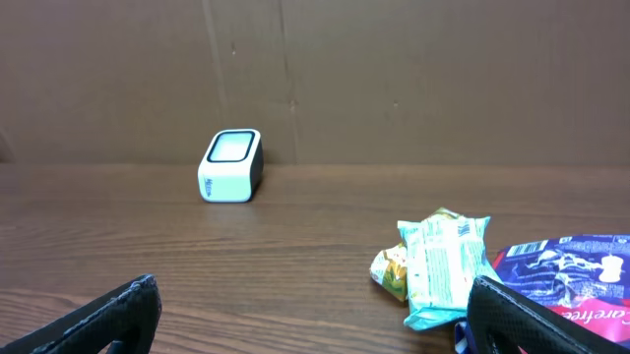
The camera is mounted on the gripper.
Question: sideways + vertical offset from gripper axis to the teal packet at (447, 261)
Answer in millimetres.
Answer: 112 millimetres to the right, 104 millimetres down

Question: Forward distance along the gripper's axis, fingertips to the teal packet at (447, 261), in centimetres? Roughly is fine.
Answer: about 14 centimetres

